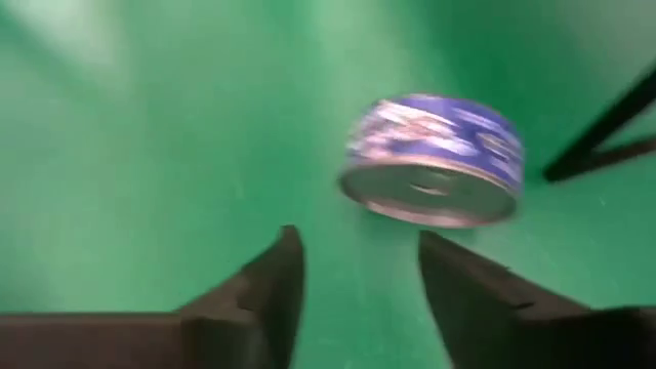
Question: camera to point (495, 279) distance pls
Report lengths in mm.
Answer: 71 millimeters

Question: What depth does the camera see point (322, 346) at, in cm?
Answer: 18.8 centimeters

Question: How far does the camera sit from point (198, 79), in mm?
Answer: 270 millimeters

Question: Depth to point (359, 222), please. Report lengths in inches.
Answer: 8.2 inches

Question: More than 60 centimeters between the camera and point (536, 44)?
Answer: No

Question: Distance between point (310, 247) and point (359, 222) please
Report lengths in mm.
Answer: 35 millimeters

